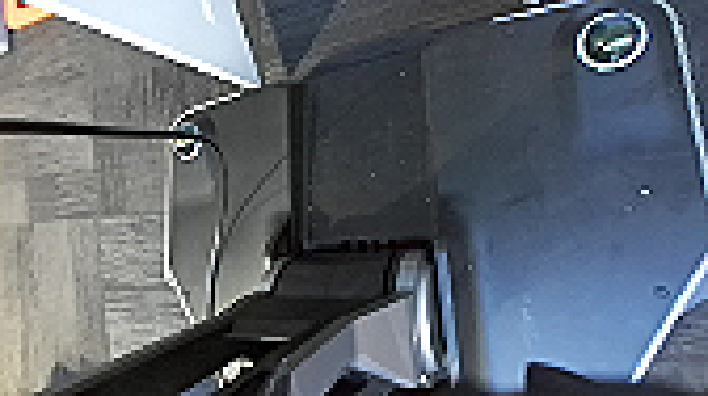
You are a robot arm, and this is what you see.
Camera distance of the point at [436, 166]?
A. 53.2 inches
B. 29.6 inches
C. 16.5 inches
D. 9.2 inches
C
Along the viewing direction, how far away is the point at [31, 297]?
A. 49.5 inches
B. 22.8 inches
A
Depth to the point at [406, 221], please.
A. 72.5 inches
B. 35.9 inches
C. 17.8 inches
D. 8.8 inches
C
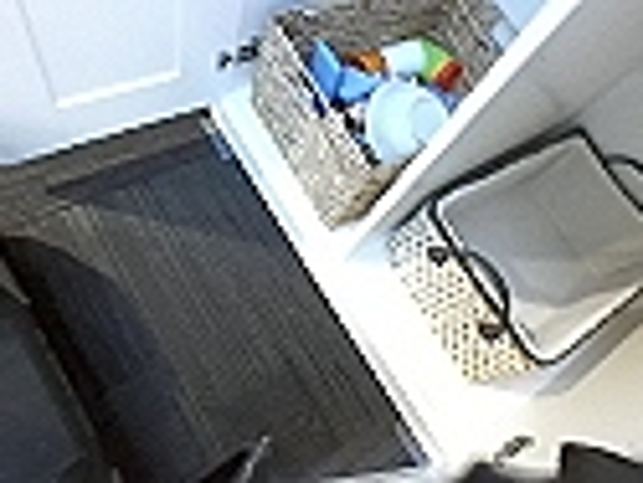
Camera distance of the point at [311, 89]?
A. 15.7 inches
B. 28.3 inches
B
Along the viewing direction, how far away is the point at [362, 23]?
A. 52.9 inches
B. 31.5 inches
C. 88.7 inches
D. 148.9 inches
B
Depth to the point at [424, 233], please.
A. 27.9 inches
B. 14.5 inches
A
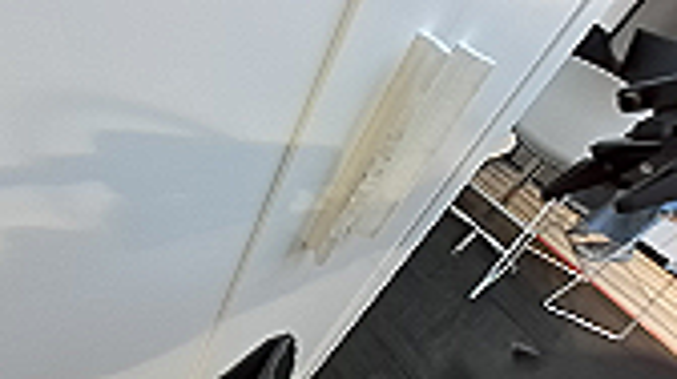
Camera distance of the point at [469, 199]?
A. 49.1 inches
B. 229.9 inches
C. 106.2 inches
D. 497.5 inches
C
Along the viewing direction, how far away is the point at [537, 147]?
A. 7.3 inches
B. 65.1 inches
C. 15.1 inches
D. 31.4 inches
B
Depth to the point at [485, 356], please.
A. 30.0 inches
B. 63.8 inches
B
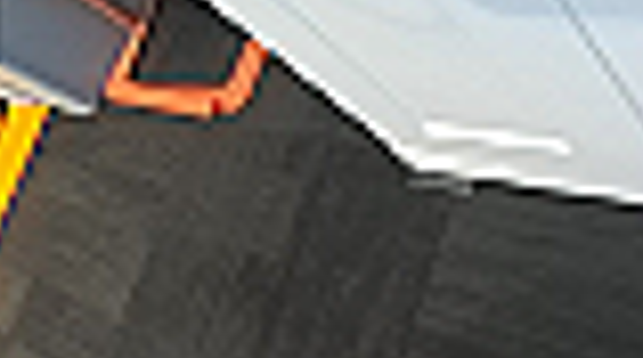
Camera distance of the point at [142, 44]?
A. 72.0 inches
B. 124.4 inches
A
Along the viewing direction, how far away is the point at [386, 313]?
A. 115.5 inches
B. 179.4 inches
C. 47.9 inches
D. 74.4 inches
C
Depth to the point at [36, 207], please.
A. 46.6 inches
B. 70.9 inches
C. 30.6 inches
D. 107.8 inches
B
